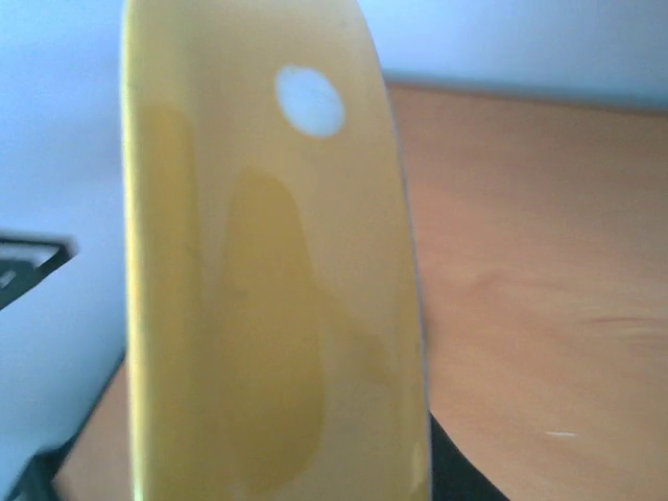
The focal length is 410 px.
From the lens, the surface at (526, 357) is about 339 mm away.
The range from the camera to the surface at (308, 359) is 72 mm.
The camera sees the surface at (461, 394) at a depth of 354 mm.
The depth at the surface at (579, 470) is 295 mm.
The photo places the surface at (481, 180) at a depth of 417 mm.
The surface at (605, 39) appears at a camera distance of 323 mm.
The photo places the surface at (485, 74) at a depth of 430 mm.
